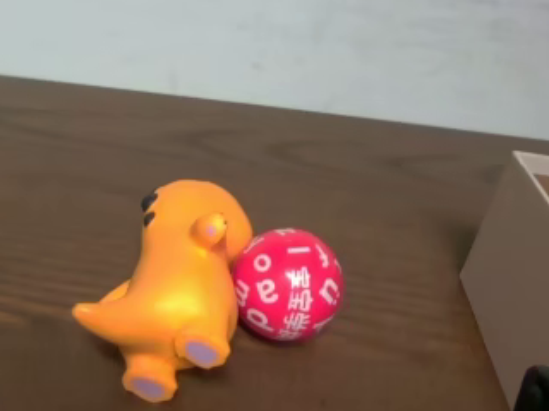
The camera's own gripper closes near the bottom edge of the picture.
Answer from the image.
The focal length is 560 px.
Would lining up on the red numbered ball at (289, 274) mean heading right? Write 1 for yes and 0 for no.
1
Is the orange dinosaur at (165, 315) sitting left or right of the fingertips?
It's left for the orange dinosaur at (165, 315).
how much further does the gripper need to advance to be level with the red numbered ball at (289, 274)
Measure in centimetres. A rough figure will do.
Roughly 17 centimetres ahead of the tips.
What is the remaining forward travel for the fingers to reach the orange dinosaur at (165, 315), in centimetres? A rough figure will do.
13 centimetres ahead.
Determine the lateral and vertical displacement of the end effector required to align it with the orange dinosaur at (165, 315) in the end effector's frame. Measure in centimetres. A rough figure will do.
Aligning the claw with the orange dinosaur at (165, 315) in the end effector's frame takes 3 centimetres left and 9 centimetres down.
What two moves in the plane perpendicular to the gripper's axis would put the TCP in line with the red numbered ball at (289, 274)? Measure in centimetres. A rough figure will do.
The gripper should go 2 centimetres right and 9 centimetres down.
